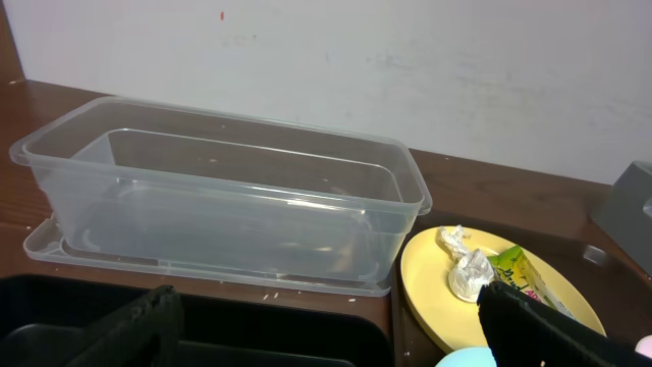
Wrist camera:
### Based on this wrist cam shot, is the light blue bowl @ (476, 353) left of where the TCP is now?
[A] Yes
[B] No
B

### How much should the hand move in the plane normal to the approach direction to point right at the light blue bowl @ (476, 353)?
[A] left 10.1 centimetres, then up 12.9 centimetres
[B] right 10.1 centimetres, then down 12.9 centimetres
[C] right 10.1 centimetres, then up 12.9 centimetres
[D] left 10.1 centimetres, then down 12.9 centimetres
B

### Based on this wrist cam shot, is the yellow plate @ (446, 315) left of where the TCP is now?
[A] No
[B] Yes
A

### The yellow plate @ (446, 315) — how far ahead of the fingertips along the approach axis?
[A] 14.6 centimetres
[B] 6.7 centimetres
A

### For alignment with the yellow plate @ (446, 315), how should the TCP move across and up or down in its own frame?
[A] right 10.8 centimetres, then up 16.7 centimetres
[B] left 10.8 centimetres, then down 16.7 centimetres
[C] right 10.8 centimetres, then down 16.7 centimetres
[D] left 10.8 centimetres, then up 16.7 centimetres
C

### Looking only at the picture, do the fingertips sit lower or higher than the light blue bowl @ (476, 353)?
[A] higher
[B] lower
A

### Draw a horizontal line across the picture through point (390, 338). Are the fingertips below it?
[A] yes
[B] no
B

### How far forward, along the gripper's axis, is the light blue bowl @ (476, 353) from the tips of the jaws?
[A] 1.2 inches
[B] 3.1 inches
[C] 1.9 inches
B

